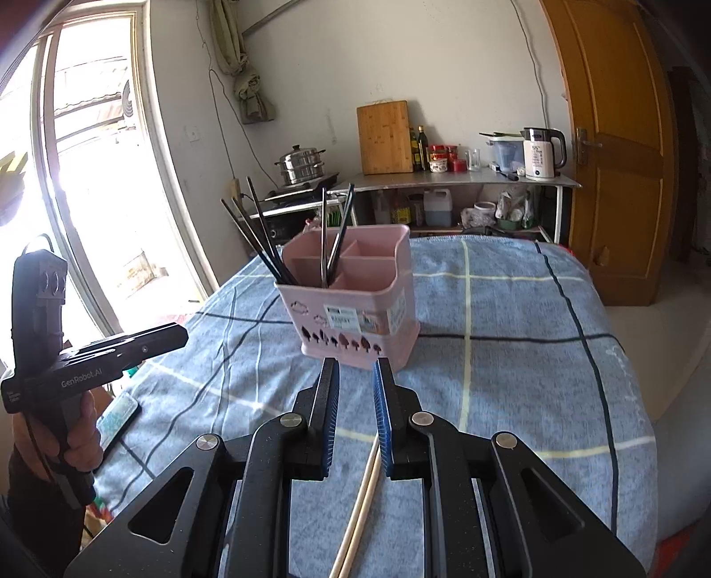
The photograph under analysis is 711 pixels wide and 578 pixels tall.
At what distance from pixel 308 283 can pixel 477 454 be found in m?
0.301

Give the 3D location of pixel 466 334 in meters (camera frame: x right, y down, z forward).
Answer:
(0.144, 0.045, 0.328)

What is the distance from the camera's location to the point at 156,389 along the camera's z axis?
1.131ft

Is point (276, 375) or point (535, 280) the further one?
point (535, 280)

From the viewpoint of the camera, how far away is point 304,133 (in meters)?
1.543

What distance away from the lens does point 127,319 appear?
234.4 cm

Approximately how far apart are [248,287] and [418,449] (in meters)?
0.570

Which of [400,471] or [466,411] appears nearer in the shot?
[400,471]

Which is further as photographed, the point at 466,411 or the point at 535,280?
the point at 535,280

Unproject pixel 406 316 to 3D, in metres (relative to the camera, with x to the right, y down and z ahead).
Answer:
(0.060, 0.020, 0.311)

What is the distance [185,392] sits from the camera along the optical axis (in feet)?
1.089

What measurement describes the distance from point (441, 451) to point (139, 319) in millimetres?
3194

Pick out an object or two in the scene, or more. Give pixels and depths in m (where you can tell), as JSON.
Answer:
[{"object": "window", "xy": [79, 191]}, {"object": "phone", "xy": [117, 415]}, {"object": "caddy", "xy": [356, 301], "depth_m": 0.268}]

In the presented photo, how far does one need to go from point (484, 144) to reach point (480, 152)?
0.057 m

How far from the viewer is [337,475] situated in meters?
0.211

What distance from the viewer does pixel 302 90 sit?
1.361 metres

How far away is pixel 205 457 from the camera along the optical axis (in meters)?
0.058

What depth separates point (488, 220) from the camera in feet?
4.339
